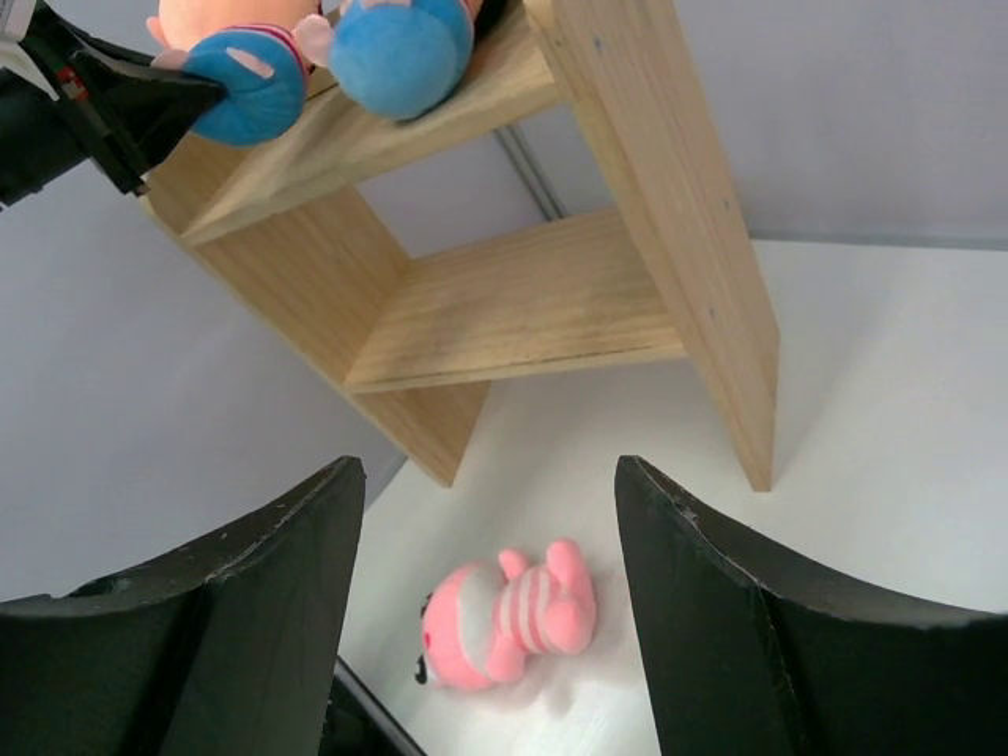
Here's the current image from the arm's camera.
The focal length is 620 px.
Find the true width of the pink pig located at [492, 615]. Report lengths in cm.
About 11.2 cm
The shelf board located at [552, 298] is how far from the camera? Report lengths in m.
About 0.564 m
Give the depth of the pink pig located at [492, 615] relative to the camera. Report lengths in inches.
About 22.1 in
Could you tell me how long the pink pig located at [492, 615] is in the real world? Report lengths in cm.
About 16.5 cm
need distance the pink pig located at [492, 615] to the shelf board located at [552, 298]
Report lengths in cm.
About 29.4 cm
